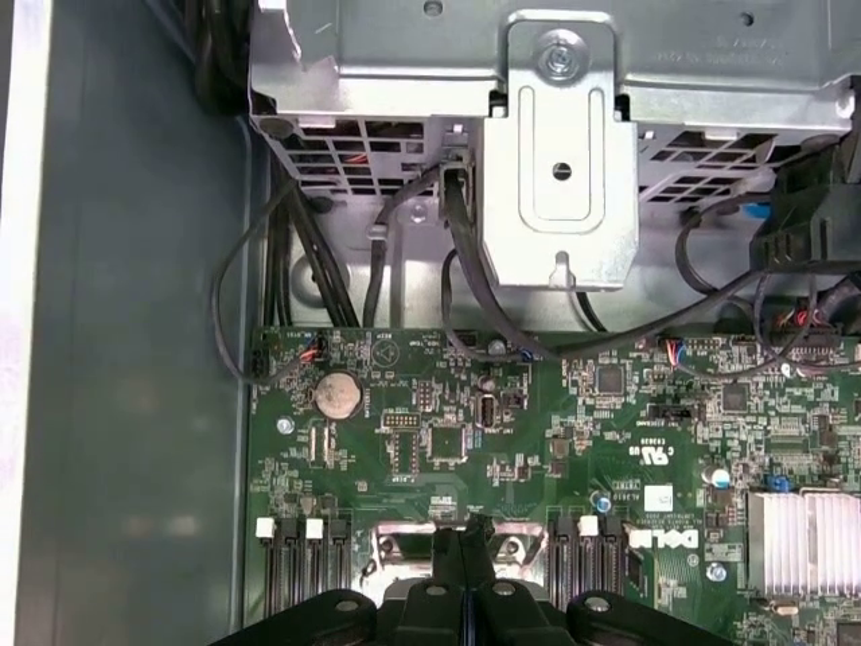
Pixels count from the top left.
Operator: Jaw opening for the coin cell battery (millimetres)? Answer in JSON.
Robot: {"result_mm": 21}
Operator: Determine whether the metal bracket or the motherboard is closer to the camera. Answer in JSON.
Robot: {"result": "metal bracket"}
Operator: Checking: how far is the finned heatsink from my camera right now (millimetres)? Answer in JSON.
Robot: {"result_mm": 235}
